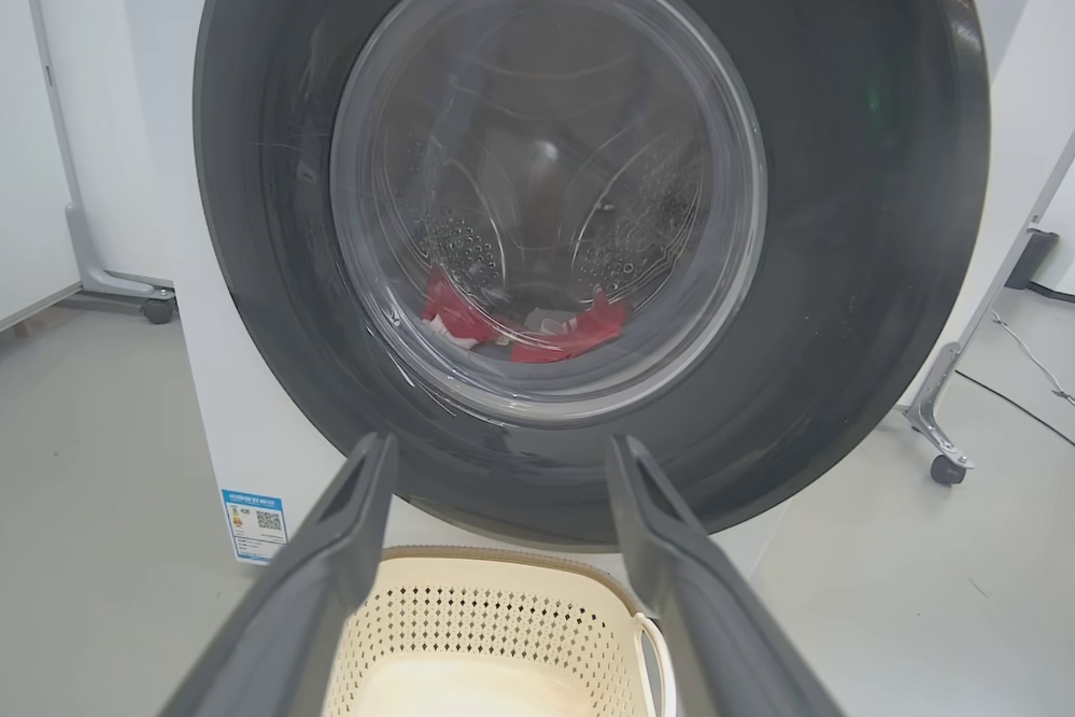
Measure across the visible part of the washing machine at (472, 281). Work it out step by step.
True span ≈ 52.2 cm
Edges: (175, 281), (960, 281)
Span in pixels = 960 - 175 = 785 px
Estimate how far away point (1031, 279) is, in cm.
227.6
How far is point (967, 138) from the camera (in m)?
0.250
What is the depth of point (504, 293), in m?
0.468
